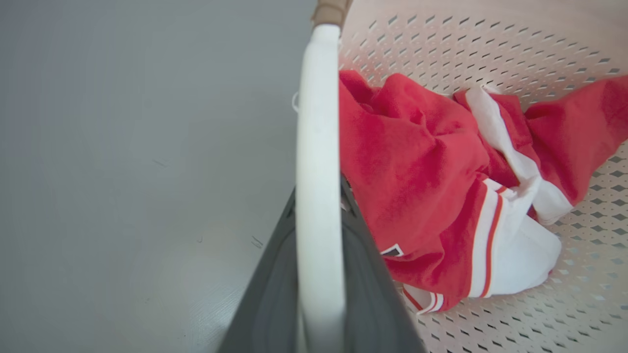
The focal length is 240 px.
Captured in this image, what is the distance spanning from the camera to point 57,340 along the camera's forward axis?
213 mm

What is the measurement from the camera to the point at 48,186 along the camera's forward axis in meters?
0.230

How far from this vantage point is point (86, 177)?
23.8cm
